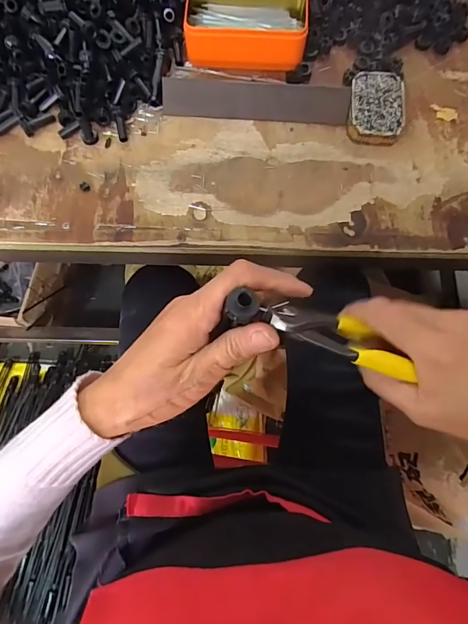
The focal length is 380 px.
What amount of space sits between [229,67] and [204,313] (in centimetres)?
39.8

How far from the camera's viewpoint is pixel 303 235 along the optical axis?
1.365ft

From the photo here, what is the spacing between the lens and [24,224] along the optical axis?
1.356 ft

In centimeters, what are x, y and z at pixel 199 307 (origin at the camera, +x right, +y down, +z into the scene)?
(-2.0, -0.3, 22.2)

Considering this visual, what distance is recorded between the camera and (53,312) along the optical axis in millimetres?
1049

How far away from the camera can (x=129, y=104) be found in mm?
448

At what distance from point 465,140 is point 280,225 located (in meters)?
0.243

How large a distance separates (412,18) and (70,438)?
58.9 cm

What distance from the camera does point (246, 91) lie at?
44.3 centimetres

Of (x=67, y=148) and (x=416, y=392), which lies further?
(x=67, y=148)

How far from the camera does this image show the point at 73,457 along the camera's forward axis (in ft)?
0.784

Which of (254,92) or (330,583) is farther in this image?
(254,92)

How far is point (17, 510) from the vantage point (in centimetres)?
24.5

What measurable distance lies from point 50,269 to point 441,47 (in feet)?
2.986

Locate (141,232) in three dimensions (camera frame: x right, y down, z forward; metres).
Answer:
(-0.100, -0.086, 0.413)

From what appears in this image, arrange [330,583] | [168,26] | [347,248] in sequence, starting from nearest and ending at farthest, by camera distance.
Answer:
[330,583], [347,248], [168,26]

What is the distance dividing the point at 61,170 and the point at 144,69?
0.158 meters

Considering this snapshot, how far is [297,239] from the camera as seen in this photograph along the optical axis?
414 mm

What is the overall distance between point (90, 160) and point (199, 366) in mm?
329

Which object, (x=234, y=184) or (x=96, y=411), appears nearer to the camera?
(x=96, y=411)

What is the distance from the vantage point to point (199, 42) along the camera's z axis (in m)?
0.458

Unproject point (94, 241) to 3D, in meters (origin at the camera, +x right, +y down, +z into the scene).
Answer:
(-0.151, -0.076, 0.413)

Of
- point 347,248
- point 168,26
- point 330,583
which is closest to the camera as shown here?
point 330,583
